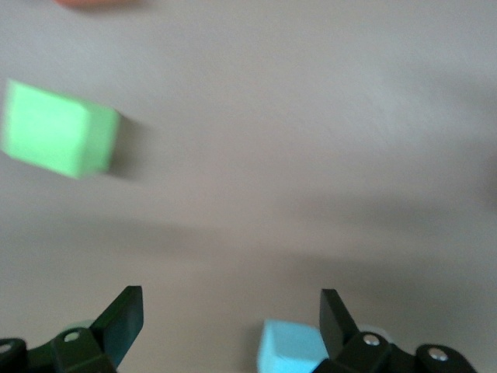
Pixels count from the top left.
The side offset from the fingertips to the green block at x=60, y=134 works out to 14.3 centimeters to the left.
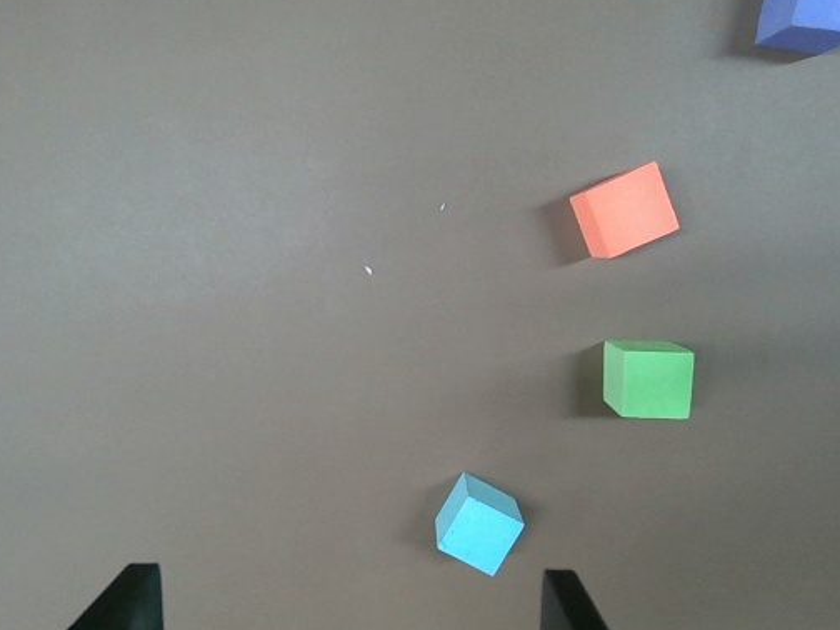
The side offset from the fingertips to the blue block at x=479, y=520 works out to 8.7 centimeters to the right.
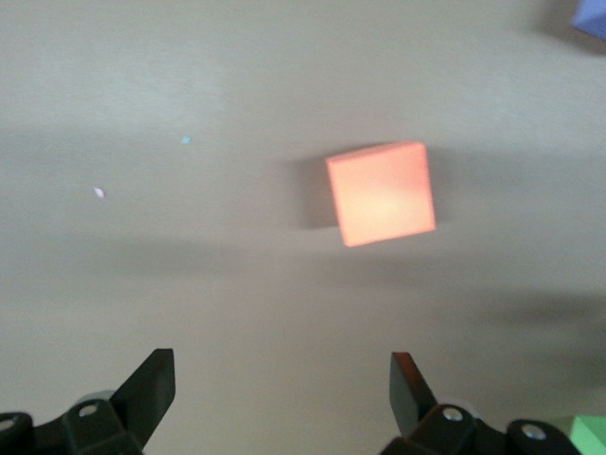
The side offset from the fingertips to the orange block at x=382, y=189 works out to 6.1 centimeters to the right.
